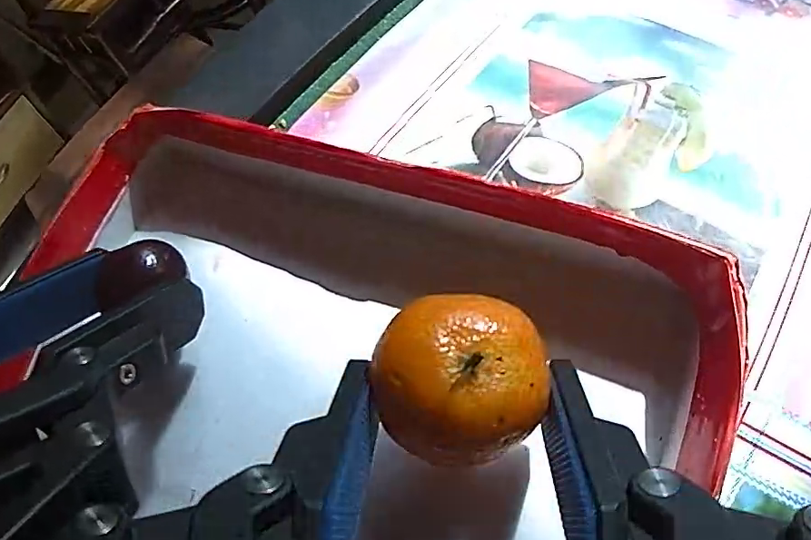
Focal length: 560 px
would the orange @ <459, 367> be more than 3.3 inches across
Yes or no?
no
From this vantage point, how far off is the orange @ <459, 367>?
About 102 millimetres from the camera.
